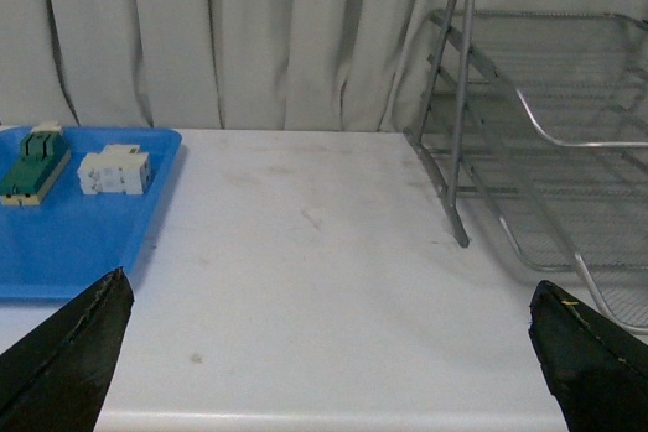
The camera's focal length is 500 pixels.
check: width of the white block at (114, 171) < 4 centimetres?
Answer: no
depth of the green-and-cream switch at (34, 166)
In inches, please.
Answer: 23.7
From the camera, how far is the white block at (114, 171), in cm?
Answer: 57.9
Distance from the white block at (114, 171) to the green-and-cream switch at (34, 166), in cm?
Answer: 10.9
